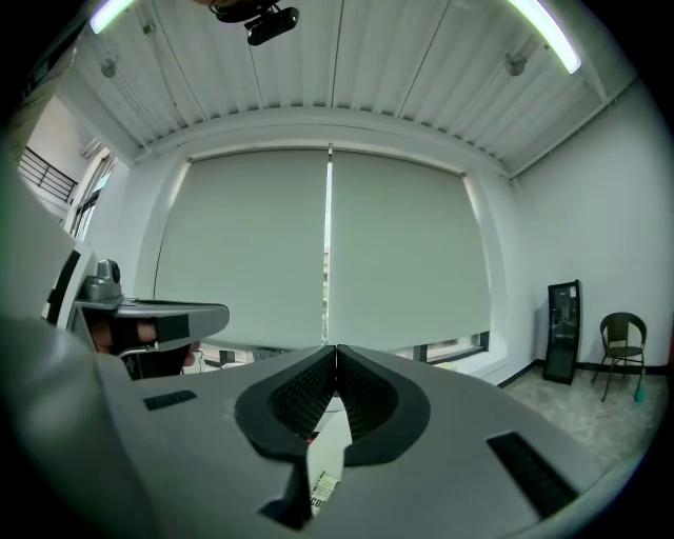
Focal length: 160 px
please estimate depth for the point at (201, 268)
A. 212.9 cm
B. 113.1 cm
B
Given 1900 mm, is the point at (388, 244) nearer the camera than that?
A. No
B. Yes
B
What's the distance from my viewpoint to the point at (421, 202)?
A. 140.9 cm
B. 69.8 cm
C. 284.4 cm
A
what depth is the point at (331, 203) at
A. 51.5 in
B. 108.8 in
A
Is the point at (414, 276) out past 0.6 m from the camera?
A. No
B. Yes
B
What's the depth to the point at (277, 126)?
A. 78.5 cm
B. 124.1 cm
B
